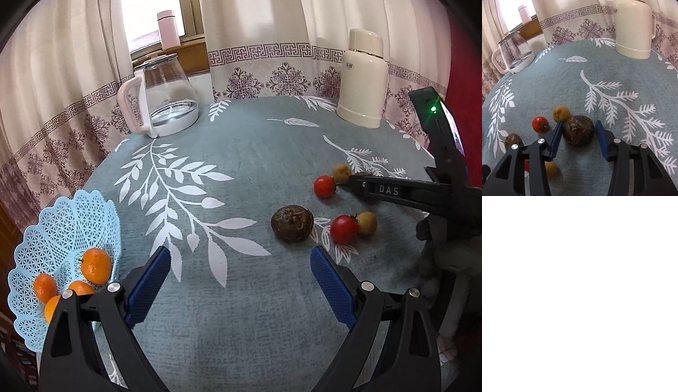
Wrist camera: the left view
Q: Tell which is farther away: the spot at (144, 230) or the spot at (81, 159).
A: the spot at (81, 159)
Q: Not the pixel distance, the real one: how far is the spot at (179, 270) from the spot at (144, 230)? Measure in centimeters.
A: 7.7 centimetres
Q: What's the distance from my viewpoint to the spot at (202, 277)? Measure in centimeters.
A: 15.8 centimetres
